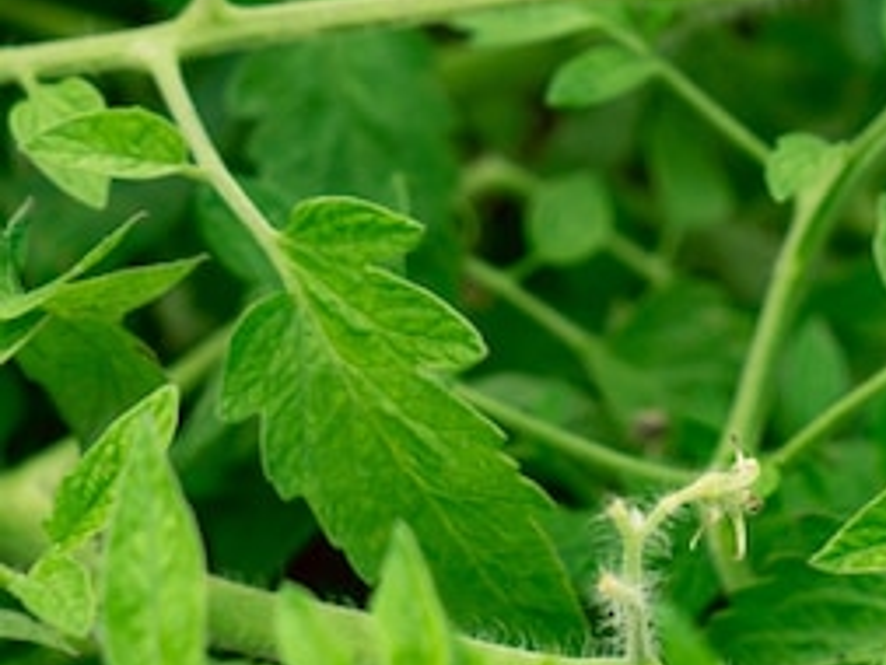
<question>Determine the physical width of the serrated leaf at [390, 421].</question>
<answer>2.9 cm.</answer>
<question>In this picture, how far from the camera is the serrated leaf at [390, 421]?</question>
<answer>45.6 cm.</answer>
